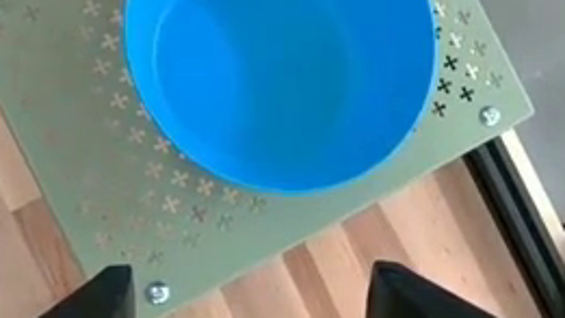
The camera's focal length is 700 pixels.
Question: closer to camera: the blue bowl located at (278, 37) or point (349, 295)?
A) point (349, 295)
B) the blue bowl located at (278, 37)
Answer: B

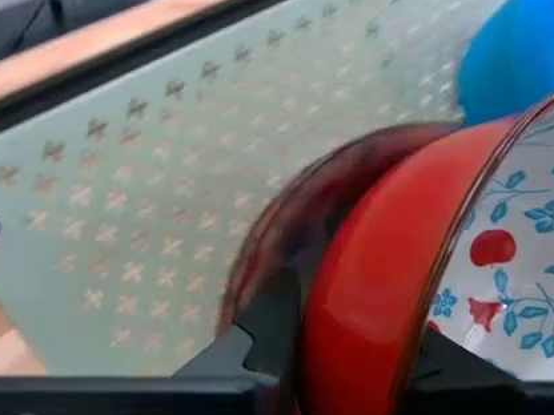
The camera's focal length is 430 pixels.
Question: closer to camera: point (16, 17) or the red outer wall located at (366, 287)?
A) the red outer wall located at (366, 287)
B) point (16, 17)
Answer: A

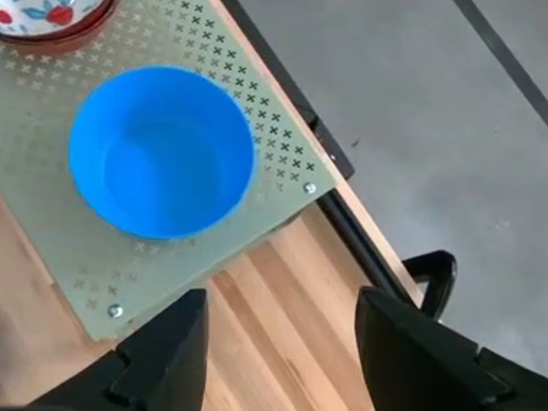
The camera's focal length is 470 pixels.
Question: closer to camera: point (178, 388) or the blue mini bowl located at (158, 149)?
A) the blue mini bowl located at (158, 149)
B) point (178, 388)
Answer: B

